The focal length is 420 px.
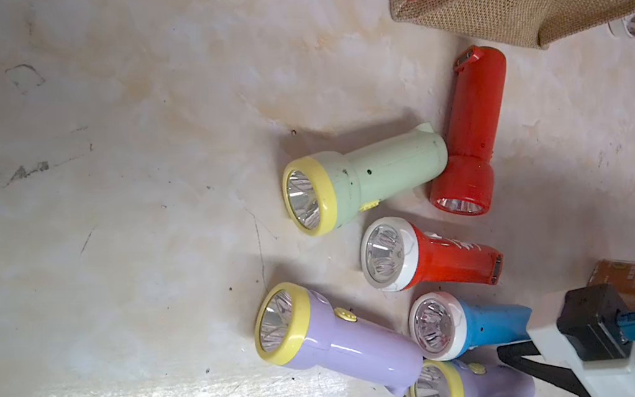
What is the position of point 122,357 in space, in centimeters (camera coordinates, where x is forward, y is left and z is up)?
(22.3, 10.6, -8.2)

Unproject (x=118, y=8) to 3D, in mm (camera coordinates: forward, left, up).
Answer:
(231, 103, 91)

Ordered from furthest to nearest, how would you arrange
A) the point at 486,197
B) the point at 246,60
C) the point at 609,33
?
the point at 609,33 > the point at 486,197 > the point at 246,60

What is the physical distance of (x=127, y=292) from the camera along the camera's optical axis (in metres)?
0.226

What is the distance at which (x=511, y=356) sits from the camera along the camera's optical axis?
13.09 inches

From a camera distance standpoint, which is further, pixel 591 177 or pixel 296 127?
pixel 591 177

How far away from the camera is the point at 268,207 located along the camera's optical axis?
267mm

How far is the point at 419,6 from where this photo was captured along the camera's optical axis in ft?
1.025

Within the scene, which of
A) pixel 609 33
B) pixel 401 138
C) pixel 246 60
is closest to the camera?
pixel 246 60

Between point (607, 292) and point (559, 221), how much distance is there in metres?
0.215

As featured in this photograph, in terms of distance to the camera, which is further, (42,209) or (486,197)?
(486,197)

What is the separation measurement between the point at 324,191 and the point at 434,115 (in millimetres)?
150

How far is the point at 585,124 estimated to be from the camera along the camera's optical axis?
44.9 centimetres

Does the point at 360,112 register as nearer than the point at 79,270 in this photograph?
No

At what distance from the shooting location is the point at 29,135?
209mm

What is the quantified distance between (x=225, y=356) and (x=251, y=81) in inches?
6.26

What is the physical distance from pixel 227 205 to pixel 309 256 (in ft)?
0.209

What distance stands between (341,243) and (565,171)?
0.922ft

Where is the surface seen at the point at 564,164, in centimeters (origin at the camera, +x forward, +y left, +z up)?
(42.9, -25.6, 3.2)

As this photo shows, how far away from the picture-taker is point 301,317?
227 mm

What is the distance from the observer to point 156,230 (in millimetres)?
235

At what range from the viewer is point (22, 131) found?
20.8 cm

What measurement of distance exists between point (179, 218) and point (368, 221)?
133 mm
